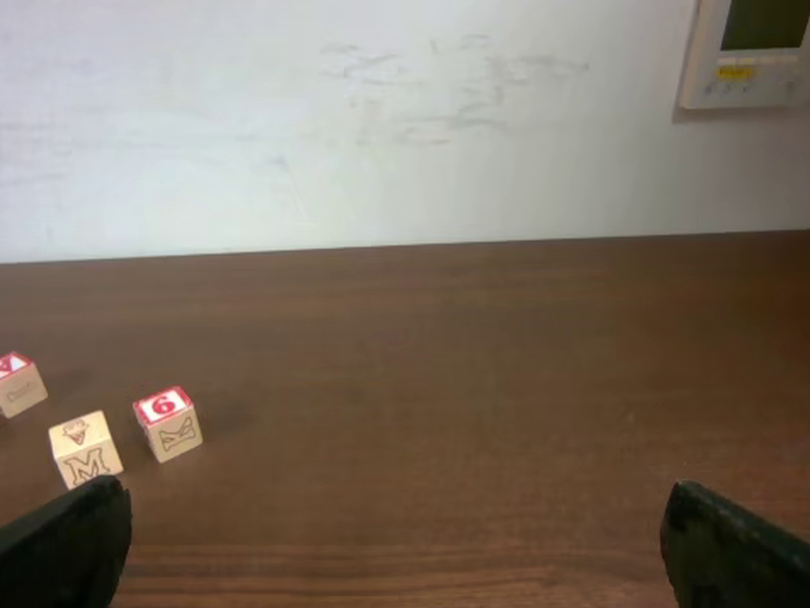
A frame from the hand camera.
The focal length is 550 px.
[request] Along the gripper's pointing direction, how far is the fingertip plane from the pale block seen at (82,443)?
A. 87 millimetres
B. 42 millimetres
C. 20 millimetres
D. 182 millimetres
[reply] D
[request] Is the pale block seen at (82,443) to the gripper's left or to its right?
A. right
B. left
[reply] B
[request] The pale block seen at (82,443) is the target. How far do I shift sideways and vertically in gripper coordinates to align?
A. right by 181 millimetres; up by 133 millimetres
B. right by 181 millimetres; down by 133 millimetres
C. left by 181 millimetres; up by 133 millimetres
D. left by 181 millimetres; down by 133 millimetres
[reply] D
